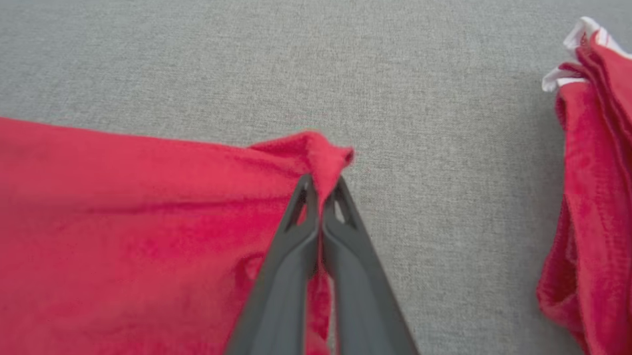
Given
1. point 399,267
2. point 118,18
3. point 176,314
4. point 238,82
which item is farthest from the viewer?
point 118,18

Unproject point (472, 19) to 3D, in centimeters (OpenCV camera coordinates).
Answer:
(11.2, -11.3, 23.0)

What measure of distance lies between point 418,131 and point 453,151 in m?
0.021

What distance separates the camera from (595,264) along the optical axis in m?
0.116

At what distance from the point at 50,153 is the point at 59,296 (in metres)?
0.068

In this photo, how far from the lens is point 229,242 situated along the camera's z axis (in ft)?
0.441

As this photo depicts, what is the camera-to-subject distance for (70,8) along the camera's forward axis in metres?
0.238

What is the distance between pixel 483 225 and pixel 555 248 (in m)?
0.031

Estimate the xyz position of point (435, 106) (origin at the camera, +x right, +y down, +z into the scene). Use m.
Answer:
(0.070, -0.041, 0.191)

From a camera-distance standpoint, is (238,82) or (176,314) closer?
(176,314)

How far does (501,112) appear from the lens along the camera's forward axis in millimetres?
189

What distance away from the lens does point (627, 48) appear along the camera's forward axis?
221 millimetres

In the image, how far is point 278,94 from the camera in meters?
0.194

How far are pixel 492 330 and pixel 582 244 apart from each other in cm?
5.1

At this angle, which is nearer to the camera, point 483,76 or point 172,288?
point 172,288

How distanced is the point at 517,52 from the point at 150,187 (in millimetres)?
233

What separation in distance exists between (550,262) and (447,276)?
0.045 meters

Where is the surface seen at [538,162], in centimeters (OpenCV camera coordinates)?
(11.7, -0.8, 17.5)

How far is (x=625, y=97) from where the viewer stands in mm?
129

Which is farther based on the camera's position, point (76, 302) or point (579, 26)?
point (579, 26)

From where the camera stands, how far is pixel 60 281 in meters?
0.132

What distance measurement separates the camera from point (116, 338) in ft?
0.408

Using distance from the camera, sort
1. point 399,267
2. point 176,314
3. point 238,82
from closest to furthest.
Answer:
point 176,314 < point 399,267 < point 238,82
